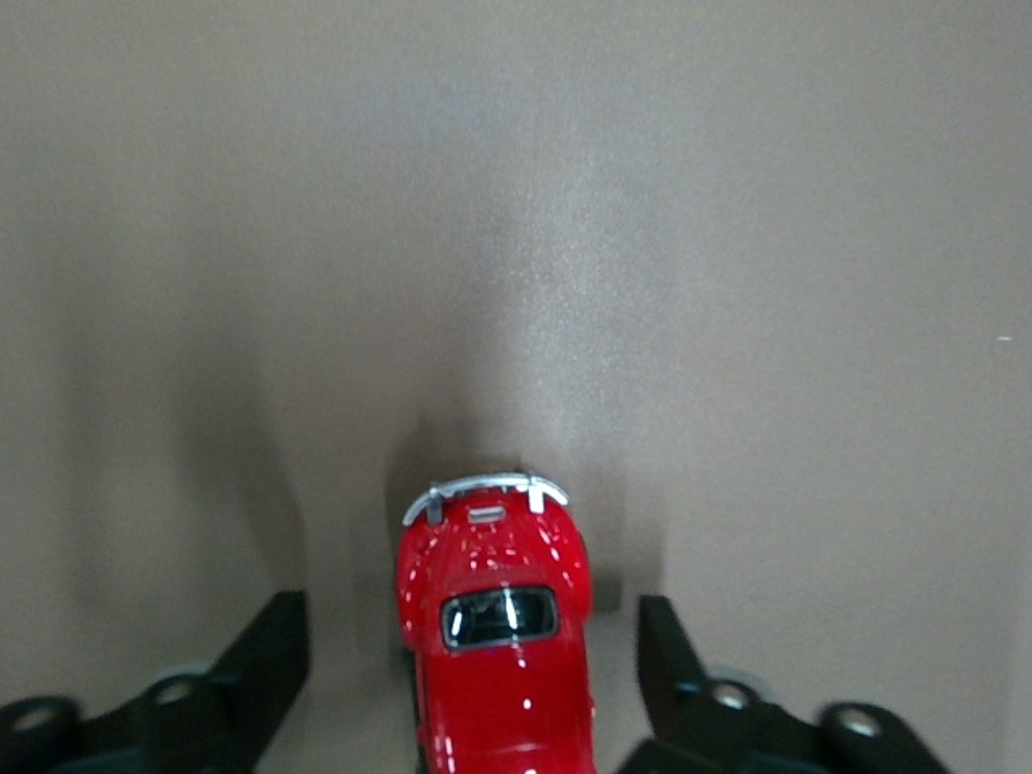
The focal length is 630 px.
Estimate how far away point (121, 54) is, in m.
0.14
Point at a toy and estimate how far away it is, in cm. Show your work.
Location: (492, 589)
Edge pixels: (402, 625), (583, 622)
Size in the image = √((583 - 402)² + (625 - 622)²) = 181 px
True size ≈ 3.9 cm
Distance from the camera = focal length × true size / size in the image = 630 × 3.9 / 181 = 13.6 cm
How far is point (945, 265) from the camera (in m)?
0.17
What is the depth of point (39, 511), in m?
0.14
